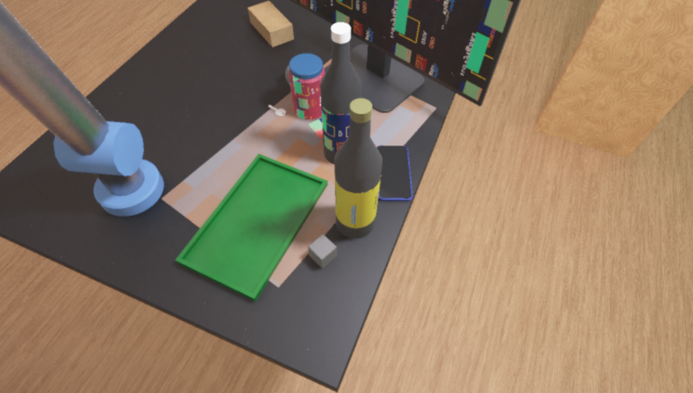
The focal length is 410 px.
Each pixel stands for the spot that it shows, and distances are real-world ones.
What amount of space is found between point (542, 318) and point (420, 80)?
44.67 inches

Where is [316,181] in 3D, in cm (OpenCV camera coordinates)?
(-6.1, -3.1, 84.9)

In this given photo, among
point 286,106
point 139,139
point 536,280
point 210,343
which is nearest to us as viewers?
point 139,139

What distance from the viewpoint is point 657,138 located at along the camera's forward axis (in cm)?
216.6

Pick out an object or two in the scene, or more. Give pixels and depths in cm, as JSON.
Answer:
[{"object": "tray", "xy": [253, 226], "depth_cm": 79.2}, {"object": "jar", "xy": [306, 85], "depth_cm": 86.7}, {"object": "monitor", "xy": [417, 24], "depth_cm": 83.6}, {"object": "block", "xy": [322, 251], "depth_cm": 72.8}]

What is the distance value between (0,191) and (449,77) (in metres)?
0.943

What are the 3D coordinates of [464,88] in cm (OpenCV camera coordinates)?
(24.5, -22.4, 85.3)

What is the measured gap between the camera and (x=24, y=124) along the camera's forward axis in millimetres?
2180

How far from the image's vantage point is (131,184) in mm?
782

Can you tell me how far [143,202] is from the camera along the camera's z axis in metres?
0.794

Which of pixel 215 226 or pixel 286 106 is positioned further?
pixel 286 106

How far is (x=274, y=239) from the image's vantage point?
77.7 cm

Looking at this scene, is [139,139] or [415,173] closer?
[139,139]

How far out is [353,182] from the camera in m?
0.636

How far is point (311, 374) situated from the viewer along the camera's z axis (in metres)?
0.648

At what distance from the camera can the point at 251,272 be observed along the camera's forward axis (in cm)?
74.0

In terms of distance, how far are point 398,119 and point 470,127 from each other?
4.480ft

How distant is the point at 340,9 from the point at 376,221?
1.688 ft
